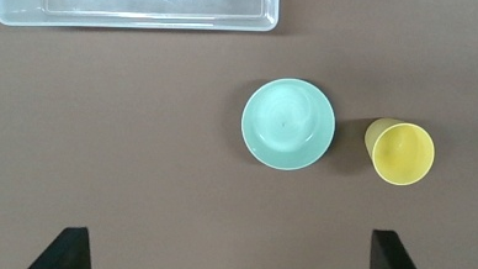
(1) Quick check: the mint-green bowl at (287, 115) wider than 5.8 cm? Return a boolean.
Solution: true
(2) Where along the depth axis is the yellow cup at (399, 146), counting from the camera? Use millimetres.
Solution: 629 mm
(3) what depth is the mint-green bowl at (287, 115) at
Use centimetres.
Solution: 65.7 cm
